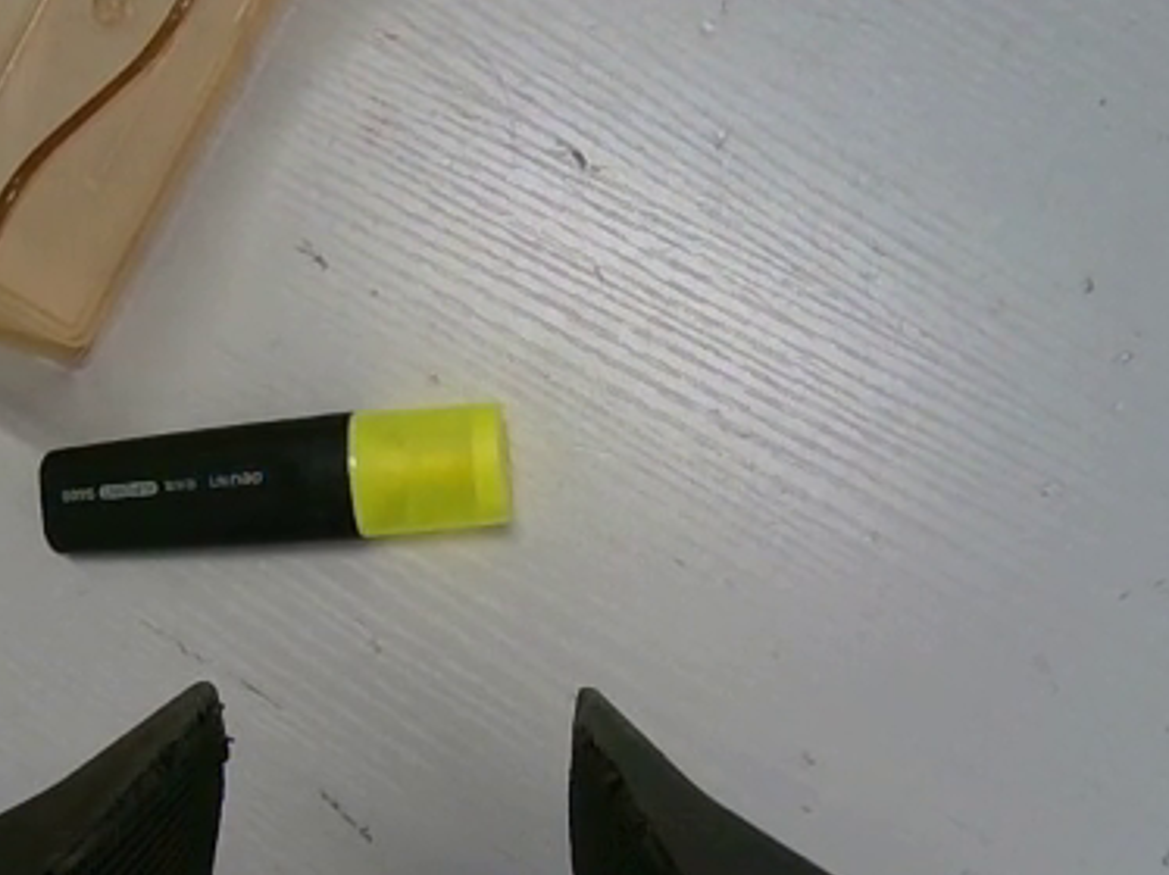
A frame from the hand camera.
Query: Give your best guess for how wide the yellow-ended marker is. Tell me briefly.
Result: A grasp on the yellow-ended marker requires a jaw opening of about 2.6 centimeters.
Query: I want to know how far the yellow-ended marker is from the camera. Tell me briefly.
Result: The yellow-ended marker has a depth from the camera of 25.7 centimeters.
Query: What does the yellow-ended marker measure lengthwise? Tell me briefly.
Result: The length of the yellow-ended marker is about 10.6 centimeters.
